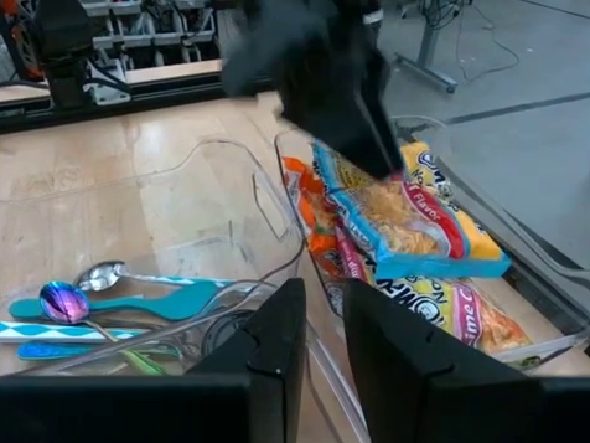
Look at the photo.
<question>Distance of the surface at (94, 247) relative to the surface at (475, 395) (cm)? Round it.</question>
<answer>41 centimetres.</answer>
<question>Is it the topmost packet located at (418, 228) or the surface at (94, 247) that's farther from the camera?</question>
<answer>The surface at (94, 247).</answer>
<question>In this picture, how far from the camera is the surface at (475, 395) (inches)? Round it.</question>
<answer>2 inches.</answer>
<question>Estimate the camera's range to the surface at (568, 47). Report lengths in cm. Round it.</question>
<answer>347 centimetres.</answer>
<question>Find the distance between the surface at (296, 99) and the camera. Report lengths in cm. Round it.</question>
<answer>23 centimetres.</answer>
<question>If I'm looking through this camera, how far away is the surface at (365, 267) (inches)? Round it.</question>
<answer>10 inches.</answer>
